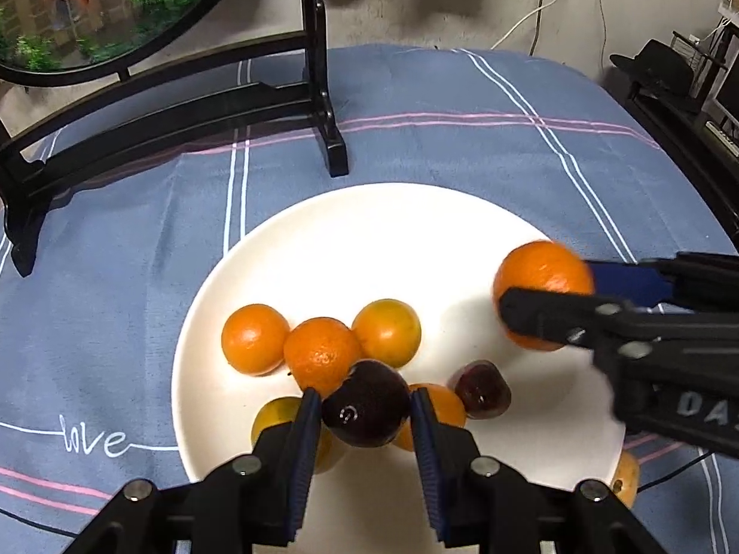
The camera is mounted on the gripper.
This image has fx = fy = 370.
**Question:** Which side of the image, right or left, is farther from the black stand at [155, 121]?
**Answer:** Right

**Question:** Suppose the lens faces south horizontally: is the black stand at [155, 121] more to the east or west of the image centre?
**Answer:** East

